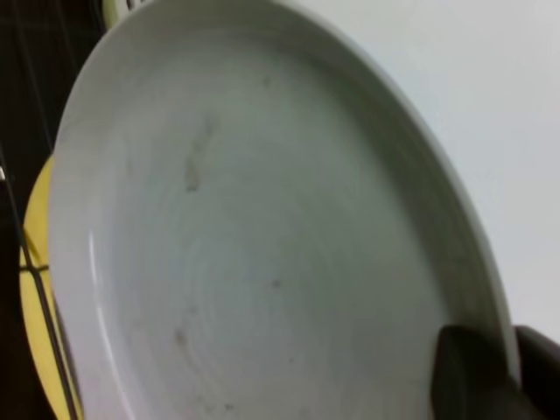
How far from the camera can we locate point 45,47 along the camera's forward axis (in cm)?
36.3

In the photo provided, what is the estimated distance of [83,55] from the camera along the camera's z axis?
1.253 feet

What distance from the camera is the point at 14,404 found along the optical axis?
0.291 m

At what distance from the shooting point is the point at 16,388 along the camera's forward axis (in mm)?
294

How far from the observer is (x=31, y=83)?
13.79 inches

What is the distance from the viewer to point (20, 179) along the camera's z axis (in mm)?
329
